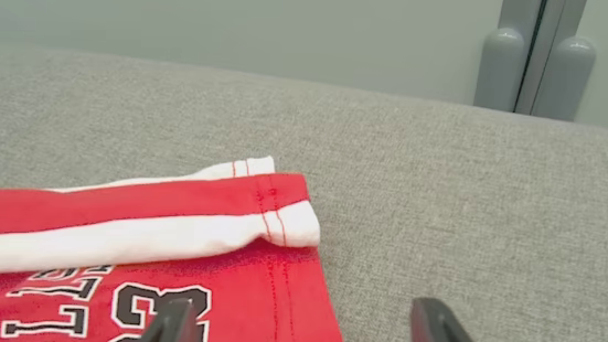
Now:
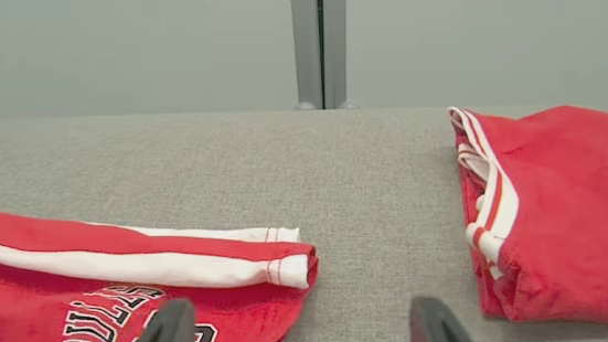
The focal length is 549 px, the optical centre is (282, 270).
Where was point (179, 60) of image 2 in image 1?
out of view
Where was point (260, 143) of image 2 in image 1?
[483, 279]
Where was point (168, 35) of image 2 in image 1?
out of view
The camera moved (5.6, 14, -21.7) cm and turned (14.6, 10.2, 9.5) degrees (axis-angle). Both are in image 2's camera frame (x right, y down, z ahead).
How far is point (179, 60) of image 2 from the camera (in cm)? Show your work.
Same point in image 1: out of view, so can't triangulate
Depth by eye: about 83.0 cm
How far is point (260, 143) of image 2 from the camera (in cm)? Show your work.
Same point in image 1: (483, 279)
Lens distortion: small
Corrected for the turn = (483, 279) rotated by (-14.6, -10.2, -9.5) degrees = (392, 393)
Shift in y = 393 - 143 = 250 px
Pixels from centre = 393 - 270 = 123 px
Depth = (focal length * move down - pixels from centre * move ahead) / shift = (549 * 14 - 123 * (-21.7)) / 250 = (7686 - (-2669.1)) / 250 = 10355.1 / 250 = 41.4 cm
